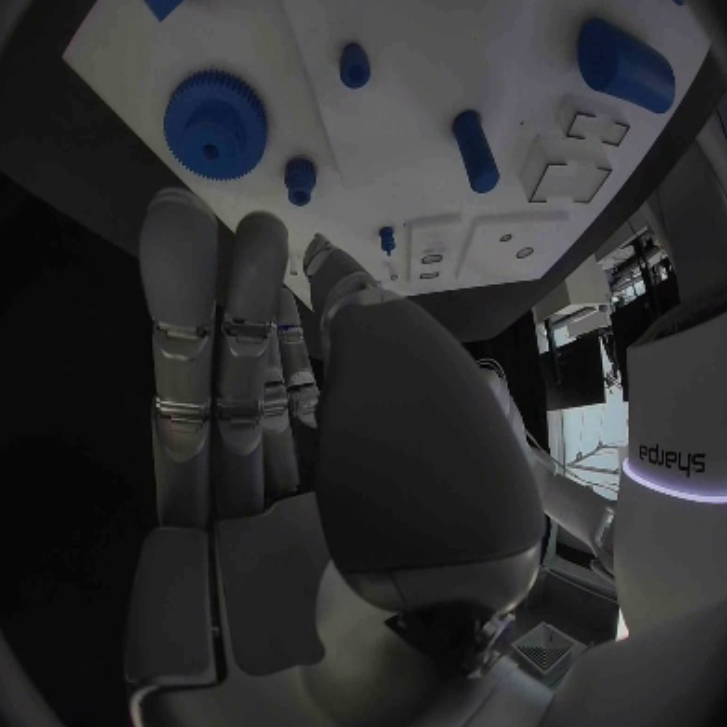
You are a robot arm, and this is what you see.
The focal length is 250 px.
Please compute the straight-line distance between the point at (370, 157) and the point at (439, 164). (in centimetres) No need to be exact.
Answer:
Approximately 5 centimetres.
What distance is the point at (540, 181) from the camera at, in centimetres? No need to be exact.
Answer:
Looks like 14 centimetres.
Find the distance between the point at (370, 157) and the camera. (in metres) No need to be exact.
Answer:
0.13 metres from the camera.
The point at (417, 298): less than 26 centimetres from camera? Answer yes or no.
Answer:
No.
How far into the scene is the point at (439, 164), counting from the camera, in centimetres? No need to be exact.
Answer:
Depth: 14 centimetres.
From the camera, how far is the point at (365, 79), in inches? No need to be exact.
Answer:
Depth: 3 inches.
